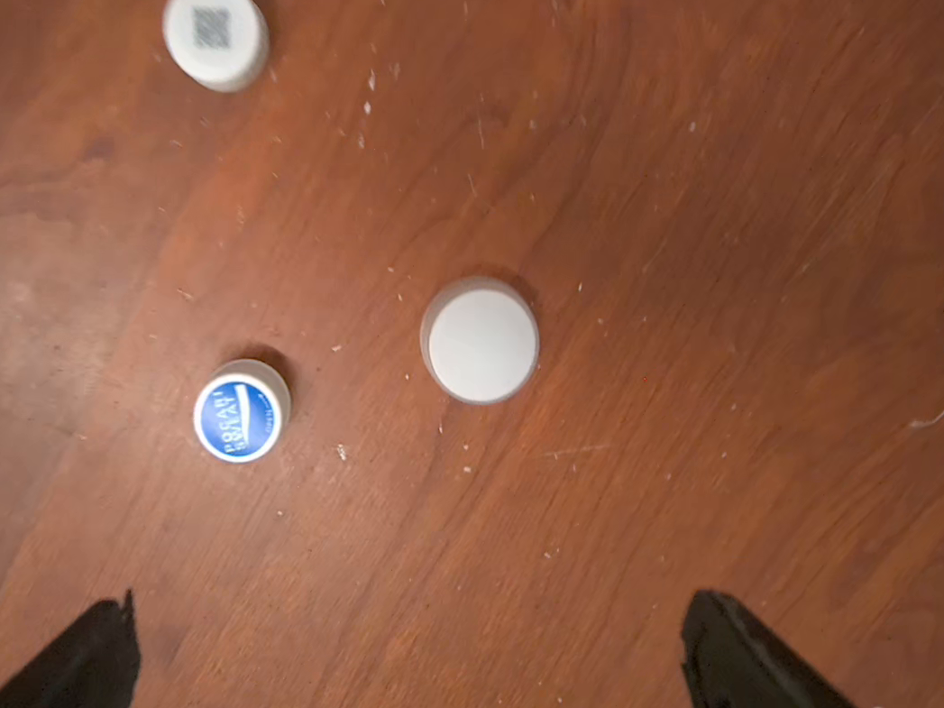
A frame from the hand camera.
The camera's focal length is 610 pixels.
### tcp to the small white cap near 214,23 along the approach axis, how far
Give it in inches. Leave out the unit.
5.6

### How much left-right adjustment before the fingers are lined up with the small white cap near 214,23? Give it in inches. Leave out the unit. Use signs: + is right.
-2.5

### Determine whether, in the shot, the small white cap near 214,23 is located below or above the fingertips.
above

